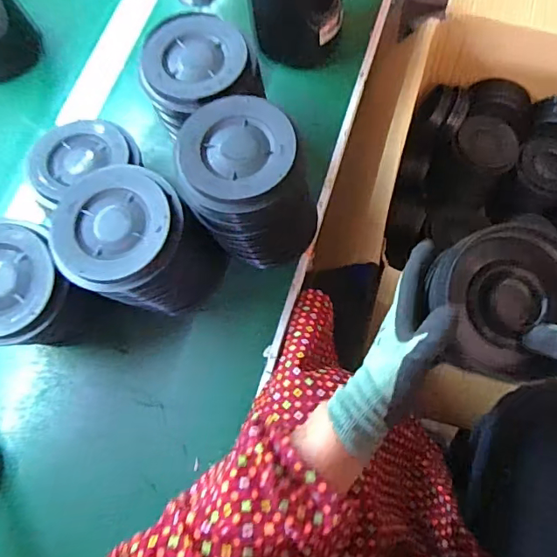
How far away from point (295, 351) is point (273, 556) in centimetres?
19.8

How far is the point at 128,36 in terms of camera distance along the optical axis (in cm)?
73.9

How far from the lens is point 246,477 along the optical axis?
396 mm

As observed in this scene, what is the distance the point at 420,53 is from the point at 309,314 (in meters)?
0.449

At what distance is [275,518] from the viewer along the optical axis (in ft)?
1.256

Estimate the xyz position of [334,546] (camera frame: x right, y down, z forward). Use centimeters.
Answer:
(4.7, 20.7, 40.3)

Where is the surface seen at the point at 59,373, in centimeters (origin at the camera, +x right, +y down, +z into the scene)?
(-24.3, 10.6, 62.9)

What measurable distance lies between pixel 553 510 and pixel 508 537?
2.20 inches

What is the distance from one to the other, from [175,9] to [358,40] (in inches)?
11.05

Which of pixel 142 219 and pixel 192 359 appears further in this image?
pixel 192 359

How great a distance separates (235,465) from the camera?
1.324ft

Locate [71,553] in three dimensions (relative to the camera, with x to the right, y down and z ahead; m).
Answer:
(-0.206, 0.281, 0.576)

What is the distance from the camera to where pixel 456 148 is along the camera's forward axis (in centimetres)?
85.6

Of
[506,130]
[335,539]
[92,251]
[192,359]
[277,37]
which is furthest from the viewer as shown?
[506,130]

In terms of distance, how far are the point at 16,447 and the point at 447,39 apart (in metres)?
0.832

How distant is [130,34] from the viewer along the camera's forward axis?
73.9 cm

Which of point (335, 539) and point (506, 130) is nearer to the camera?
point (335, 539)

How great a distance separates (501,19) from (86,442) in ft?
2.730

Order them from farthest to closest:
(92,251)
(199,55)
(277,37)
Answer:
1. (277,37)
2. (199,55)
3. (92,251)

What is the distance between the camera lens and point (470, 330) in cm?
40.0

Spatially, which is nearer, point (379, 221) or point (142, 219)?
point (142, 219)

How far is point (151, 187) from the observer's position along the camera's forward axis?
50.0 centimetres

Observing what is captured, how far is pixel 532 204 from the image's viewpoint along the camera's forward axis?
2.838 ft
